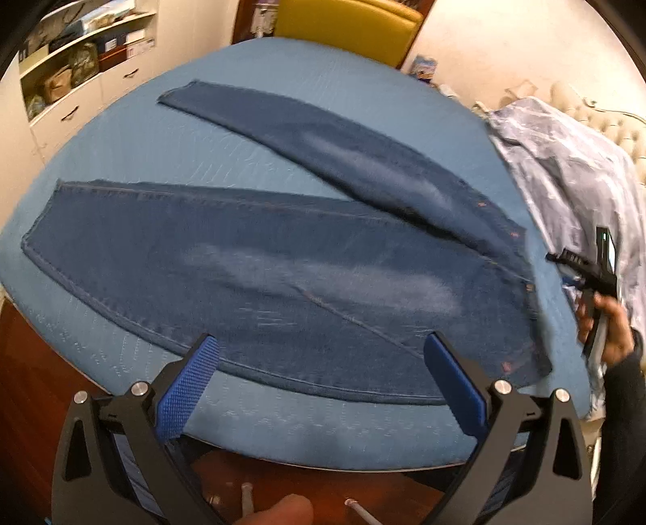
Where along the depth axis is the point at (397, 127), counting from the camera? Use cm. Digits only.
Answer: 62.5
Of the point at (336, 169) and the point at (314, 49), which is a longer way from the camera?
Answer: point at (314, 49)
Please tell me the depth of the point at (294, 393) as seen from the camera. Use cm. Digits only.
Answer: 23.4
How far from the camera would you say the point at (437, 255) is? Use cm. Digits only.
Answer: 37.6
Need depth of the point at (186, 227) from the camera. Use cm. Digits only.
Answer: 29.3
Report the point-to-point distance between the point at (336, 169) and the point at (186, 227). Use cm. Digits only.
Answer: 27.8
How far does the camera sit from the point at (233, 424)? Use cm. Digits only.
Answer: 20.0
